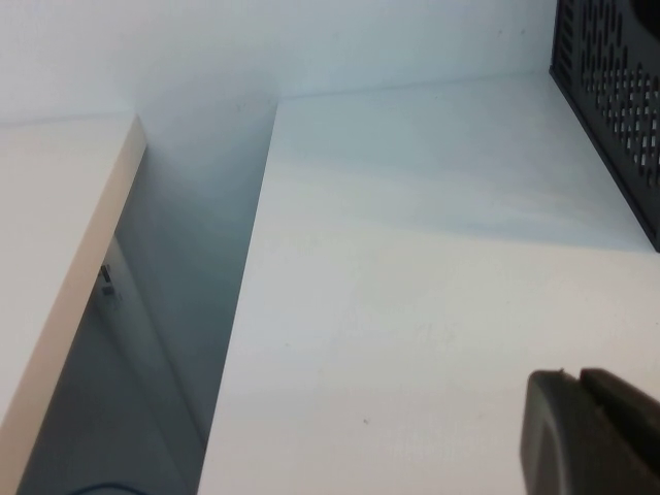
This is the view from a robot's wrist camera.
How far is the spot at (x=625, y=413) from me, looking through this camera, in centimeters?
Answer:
~9 cm.
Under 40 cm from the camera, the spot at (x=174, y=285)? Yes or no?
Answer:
No.
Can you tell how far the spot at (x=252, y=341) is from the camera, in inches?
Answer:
~14 in.
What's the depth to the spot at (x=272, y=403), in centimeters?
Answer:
~32 cm.
